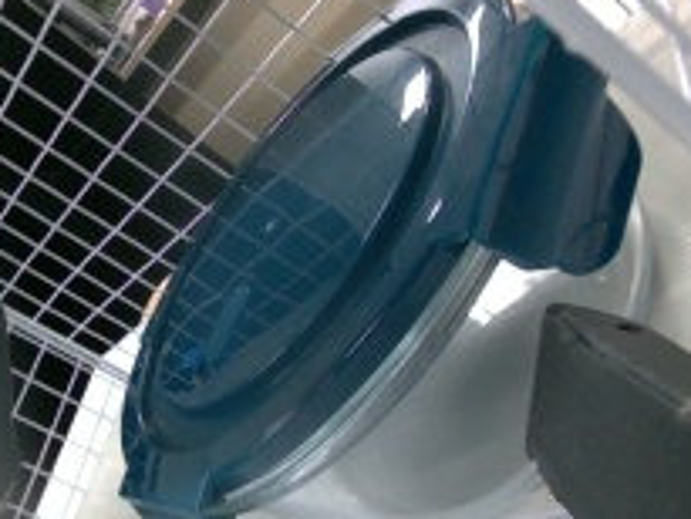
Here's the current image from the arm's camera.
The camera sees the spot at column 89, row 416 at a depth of 494 millimetres.
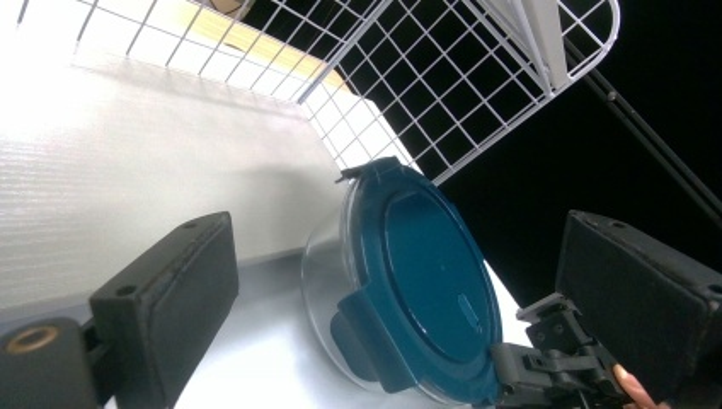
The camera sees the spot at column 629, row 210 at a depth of 1059 millimetres.
